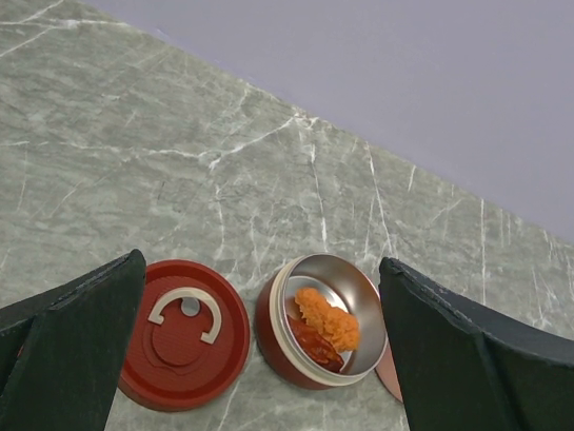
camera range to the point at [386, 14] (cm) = 47.2
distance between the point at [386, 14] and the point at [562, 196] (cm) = 45.8
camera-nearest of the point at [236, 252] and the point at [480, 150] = point at [236, 252]
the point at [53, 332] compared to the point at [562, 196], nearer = point at [53, 332]
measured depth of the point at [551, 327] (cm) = 61.2
